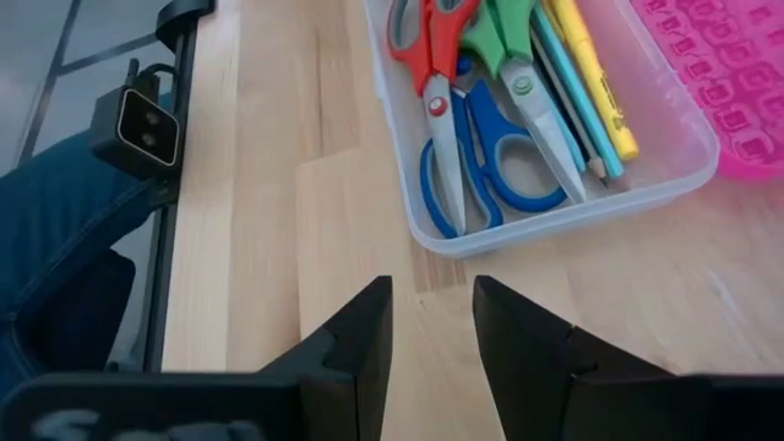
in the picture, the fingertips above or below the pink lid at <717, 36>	below
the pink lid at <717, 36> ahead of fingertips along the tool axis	13.5 centimetres
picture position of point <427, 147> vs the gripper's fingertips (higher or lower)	higher
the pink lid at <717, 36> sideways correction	16.0 centimetres to the right
